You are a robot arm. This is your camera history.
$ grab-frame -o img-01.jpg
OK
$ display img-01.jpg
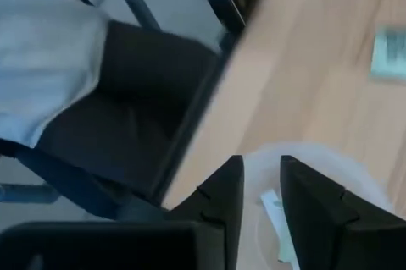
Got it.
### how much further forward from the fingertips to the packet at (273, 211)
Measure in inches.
roughly 2.9in

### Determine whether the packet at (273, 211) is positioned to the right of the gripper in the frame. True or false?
true

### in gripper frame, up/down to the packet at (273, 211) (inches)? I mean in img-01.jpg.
down: 3.2in

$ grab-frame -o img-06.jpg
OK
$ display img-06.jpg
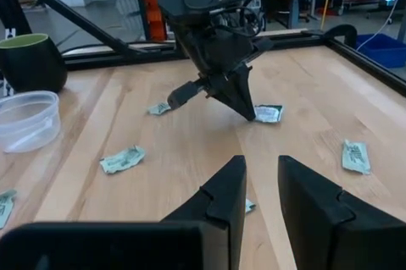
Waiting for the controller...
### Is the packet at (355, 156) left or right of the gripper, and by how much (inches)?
right: 5.6in

